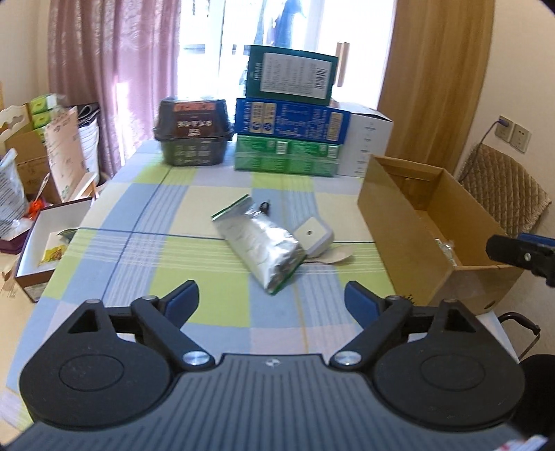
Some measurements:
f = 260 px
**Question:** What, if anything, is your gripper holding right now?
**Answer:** Nothing.

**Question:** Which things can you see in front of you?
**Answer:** I can see a white table with a large cardboard box, a stack of smaller boxes, a silvery packet with a green end and a few small items, with curtains and a window behind.

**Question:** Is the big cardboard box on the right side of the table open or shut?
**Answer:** The big cardboard box is open.

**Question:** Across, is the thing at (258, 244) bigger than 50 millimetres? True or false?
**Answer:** true

